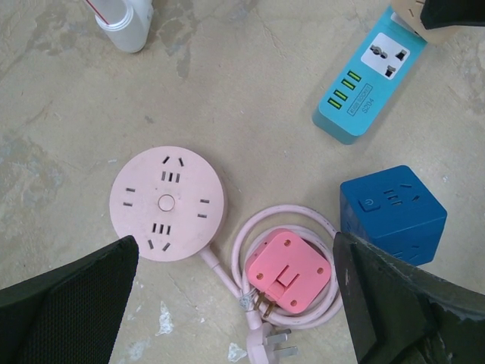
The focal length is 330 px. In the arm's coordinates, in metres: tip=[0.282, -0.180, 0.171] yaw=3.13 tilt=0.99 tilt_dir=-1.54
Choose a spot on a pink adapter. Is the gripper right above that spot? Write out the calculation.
Pink adapter: pixel (286, 267)
Spot straight below the gripper: (257, 236)
Error right in the picture ≈ 0.026 m
Error up in the picture ≈ -0.026 m
Picture right, in the arm's axes = (cos(yaw), sin(yaw)) = (cos(3.13), sin(3.13)) = (-1.000, 0.012)
Picture up, in the arm's axes = (-sin(yaw), cos(yaw)) = (-0.012, -1.000)
Move = error right · picture right + error up · picture up = 0.026 · (-1.000, 0.012) + (-0.026) · (-0.012, -1.000) = (-0.026, 0.026) m
Goal = tip + move = (0.282, -0.180) + (-0.026, 0.026) = (0.256, -0.154) m
Distance to move = √((-0.026)² + 0.026²) = 0.037 m
Lined up (within 0.02 m)? 0.037 ≥ 0.02, so no
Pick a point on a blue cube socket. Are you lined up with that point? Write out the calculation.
Blue cube socket: pixel (393, 214)
Spot straight below the gripper: (257, 236)
Error right in the picture ≈ 0.101 m
Error up in the picture ≈ 0.016 m
Picture right, in the arm's axes = (cos(yaw), sin(yaw)) = (cos(3.13), sin(3.13)) = (-1.000, 0.012)
Picture up, in the arm's axes = (-sin(yaw), cos(yaw)) = (-0.012, -1.000)
Move = error right · picture right + error up · picture up = 0.101 · (-1.000, 0.012) + 0.016 · (-0.012, -1.000) = (-0.101, -0.015) m
Goal = tip + move = (0.282, -0.180) + (-0.101, -0.015) = (0.181, -0.195) m
Distance to move = √((-0.101)² + (-0.015)²) = 0.102 m
Lined up (within 0.02 m)? 0.102 ≥ 0.02, so no
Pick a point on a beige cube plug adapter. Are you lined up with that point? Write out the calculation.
Beige cube plug adapter: pixel (432, 34)
Spot straight below the gripper: (257, 236)
Error right in the picture ≈ 0.145 m
Error up in the picture ≈ 0.163 m
Picture right, in the arm's axes = (cos(yaw), sin(yaw)) = (cos(3.13), sin(3.13)) = (-1.000, 0.012)
Picture up, in the arm's axes = (-sin(yaw), cos(yaw)) = (-0.012, -1.000)
Move = error right · picture right + error up · picture up = 0.145 · (-1.000, 0.012) + 0.163 · (-0.012, -1.000) = (-0.147, -0.161) m
Goal = tip + move = (0.282, -0.180) + (-0.147, -0.161) = (0.135, -0.341) m
Distance to move = √((-0.147)² + (-0.161)²) = 0.218 m
Lined up (within 0.02 m)? 0.218 ≥ 0.02, so no
